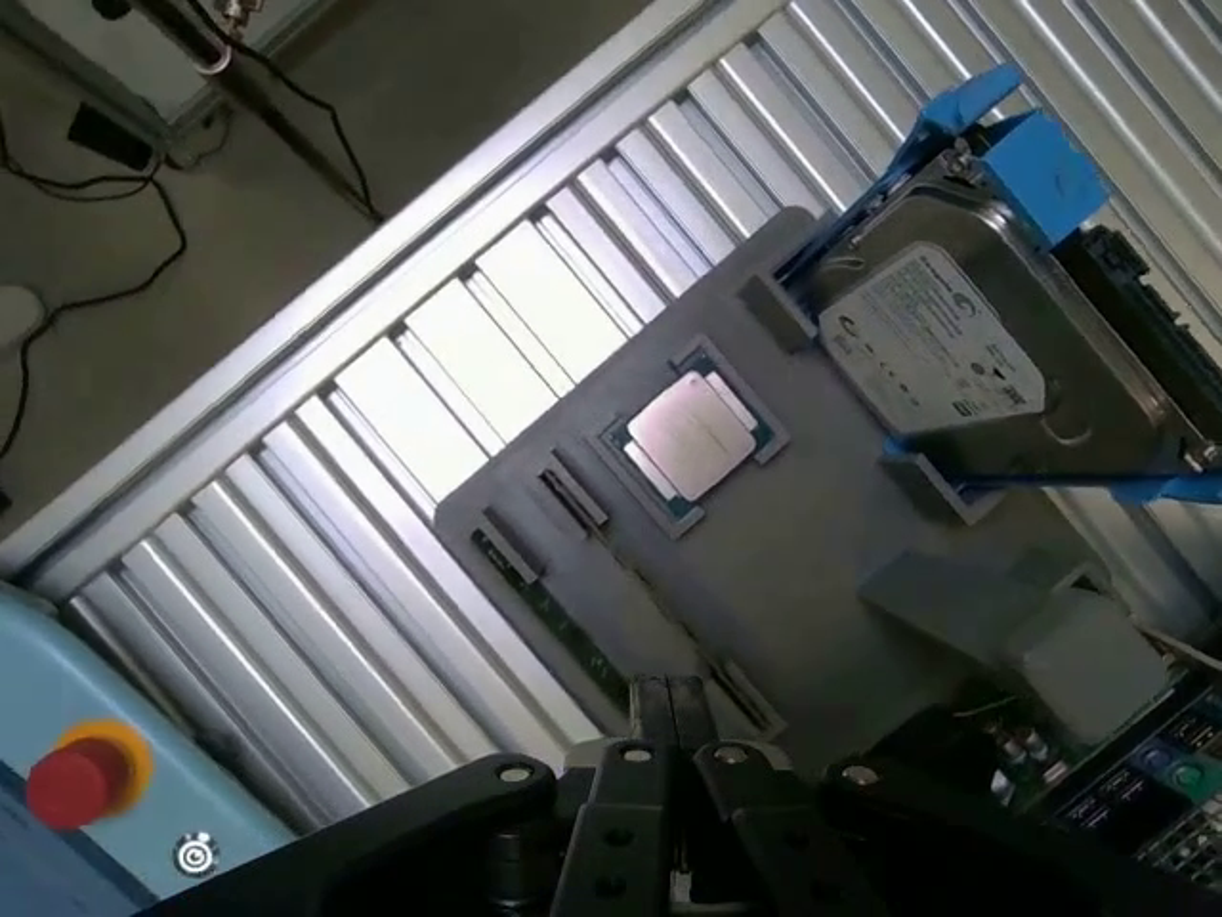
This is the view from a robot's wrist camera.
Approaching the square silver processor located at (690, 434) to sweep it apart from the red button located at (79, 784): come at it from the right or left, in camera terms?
left

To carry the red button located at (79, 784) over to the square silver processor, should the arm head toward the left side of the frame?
no

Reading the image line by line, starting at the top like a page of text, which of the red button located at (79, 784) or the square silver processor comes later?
the red button

